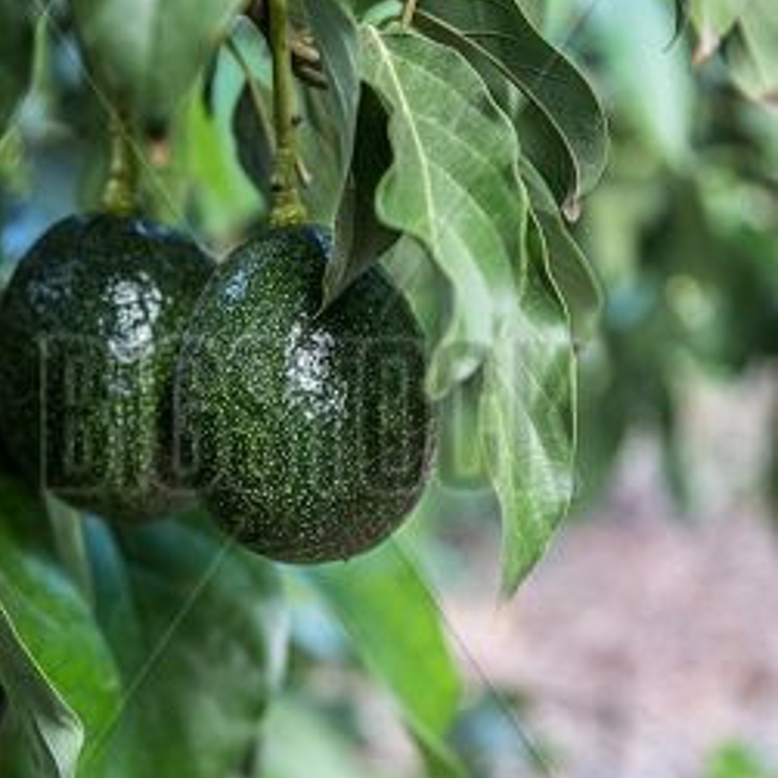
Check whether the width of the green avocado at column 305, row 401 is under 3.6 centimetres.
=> no
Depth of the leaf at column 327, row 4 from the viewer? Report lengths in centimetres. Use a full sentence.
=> The camera is separated from the leaf at column 327, row 4 by 81.5 centimetres.
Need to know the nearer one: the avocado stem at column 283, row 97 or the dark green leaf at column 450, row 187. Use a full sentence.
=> Out of the avocado stem at column 283, row 97 and the dark green leaf at column 450, row 187, closest to the camera is the dark green leaf.
